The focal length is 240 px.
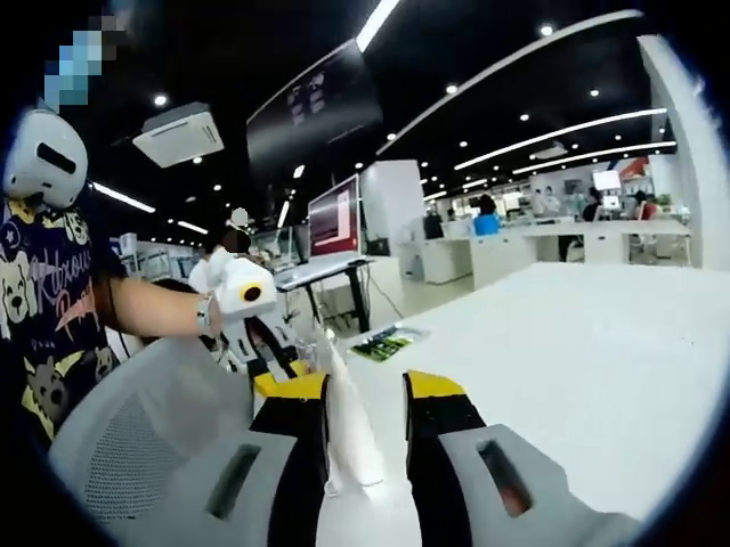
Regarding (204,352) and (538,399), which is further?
(204,352)

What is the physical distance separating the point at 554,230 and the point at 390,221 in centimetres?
286.8

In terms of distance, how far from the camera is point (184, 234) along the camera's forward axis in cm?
419.8

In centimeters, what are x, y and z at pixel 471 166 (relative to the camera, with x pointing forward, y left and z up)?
(470.9, -233.4, 227.8)

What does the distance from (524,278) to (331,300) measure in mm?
2107

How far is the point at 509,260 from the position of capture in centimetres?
243.5

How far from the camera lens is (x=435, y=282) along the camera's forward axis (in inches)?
148.95

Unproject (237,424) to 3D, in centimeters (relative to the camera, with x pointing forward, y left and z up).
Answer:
(27.4, 19.9, -24.0)

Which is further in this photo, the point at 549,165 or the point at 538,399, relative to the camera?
the point at 549,165

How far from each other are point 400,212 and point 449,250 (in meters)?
1.243

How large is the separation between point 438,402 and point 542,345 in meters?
0.396

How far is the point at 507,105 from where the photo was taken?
8.759 feet

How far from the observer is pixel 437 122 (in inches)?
133.60

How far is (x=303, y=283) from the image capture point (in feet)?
1.899

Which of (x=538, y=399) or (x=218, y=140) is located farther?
(x=218, y=140)

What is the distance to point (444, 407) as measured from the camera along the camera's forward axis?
0.071 metres

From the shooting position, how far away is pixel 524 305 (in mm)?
523

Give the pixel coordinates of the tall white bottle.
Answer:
[348,422]
